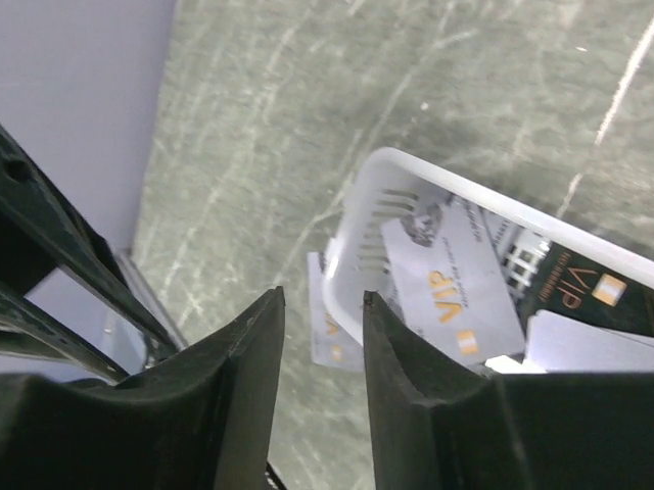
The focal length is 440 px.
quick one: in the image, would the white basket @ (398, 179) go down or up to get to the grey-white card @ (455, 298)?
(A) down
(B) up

(A)

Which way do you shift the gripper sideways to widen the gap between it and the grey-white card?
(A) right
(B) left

(B)

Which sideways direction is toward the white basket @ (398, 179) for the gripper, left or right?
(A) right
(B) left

(A)

